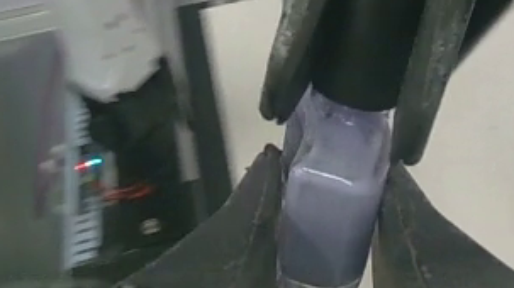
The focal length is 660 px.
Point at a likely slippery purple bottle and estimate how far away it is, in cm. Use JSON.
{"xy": [333, 144], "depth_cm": 10.6}
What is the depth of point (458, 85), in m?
0.74
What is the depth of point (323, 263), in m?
0.11
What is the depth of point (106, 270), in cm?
59.2
